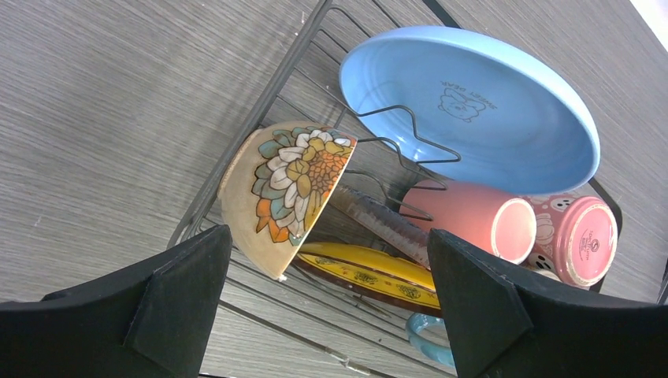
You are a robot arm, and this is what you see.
If something struck the speckled pink mug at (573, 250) on its left as seen in the photo, would the speckled pink mug move toward the edge or the middle of the frame?
Answer:
the edge
Would the speckled pink mug mostly fit inside a crop of the image's left half?
Answer:
no
